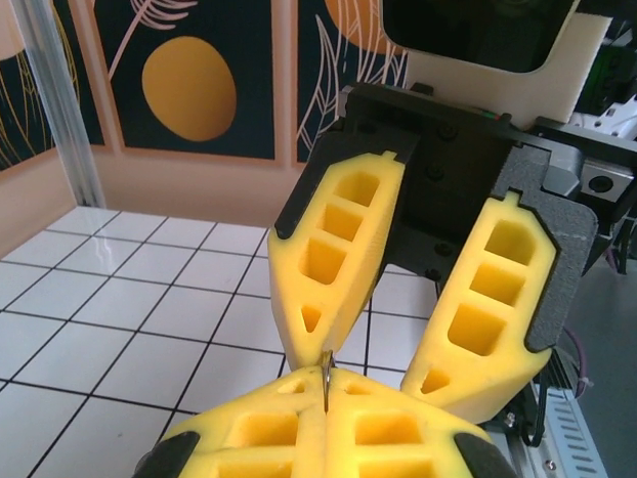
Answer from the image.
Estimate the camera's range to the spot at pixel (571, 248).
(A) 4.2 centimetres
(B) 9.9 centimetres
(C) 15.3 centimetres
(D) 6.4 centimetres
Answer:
(B)
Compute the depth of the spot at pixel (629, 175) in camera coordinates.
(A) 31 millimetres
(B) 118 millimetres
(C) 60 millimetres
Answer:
(B)
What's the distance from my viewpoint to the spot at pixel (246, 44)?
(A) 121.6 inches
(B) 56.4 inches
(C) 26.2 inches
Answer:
(C)
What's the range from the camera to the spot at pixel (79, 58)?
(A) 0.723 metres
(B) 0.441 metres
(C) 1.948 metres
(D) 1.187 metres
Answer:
(A)
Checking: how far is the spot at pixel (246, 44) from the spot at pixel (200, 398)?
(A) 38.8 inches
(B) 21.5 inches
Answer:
(B)
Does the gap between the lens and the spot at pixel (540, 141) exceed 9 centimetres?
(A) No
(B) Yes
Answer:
(B)
